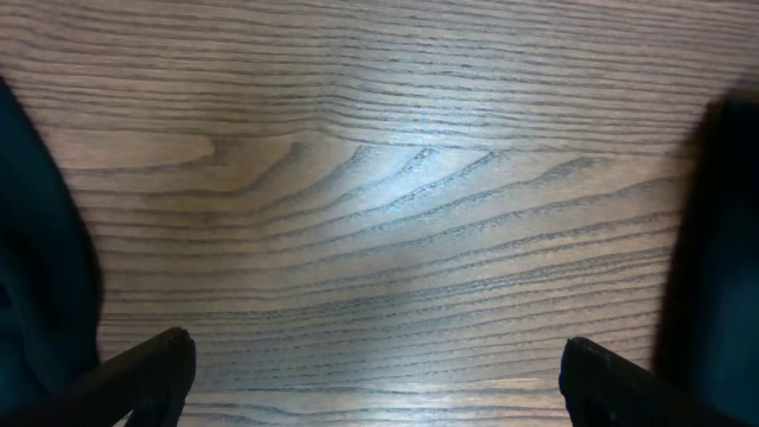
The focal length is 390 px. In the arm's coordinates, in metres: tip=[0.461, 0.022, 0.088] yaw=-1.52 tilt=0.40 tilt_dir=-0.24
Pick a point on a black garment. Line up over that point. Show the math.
Black garment: pixel (49, 262)
Going straight down, the gripper lands at: (356, 268)
Error right in the picture ≈ -0.125 m
Error up in the picture ≈ 0.008 m
Picture right, in the arm's axes = (cos(yaw), sin(yaw)) = (cos(-1.52), sin(-1.52)) = (0.051, -0.999)
Picture up, in the arm's axes = (-sin(yaw), cos(yaw)) = (0.999, 0.051)
Move = error right × picture right + error up × picture up = -0.125 × (0.051, -0.999) + 0.008 × (0.999, 0.051) = (0.002, 0.125) m
New position = tip + move = (0.461, 0.022) + (0.002, 0.125) = (0.463, 0.147) m
Distance to move = √(0.002² + 0.125²) = 0.125 m
Lined up to begin with (within 0.02 m)? 0.125 ≥ 0.02, so no
